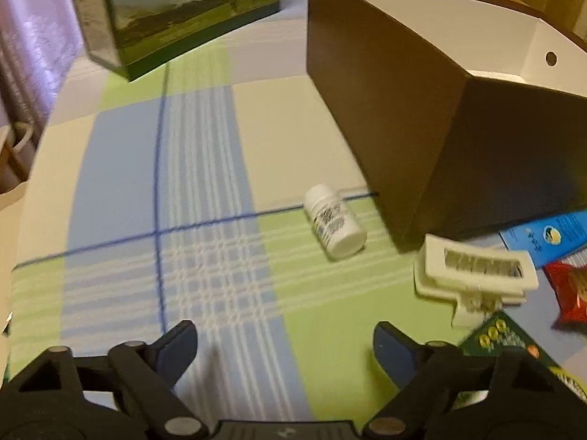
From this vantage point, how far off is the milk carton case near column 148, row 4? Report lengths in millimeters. That's 271 mm.
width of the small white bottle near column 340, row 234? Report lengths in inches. Around 1 in, I'd say.
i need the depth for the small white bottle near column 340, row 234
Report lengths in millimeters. About 206 mm from the camera.
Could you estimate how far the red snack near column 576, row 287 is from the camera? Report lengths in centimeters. Close to 19 cm.
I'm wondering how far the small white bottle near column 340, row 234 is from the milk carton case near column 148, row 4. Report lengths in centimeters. 30 cm
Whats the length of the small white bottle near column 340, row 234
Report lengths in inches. Roughly 2 in at its longest.
